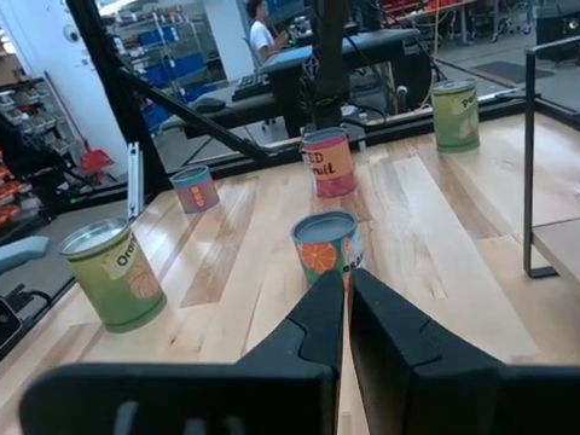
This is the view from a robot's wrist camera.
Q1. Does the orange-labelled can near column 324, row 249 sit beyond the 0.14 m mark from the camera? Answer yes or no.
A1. Yes

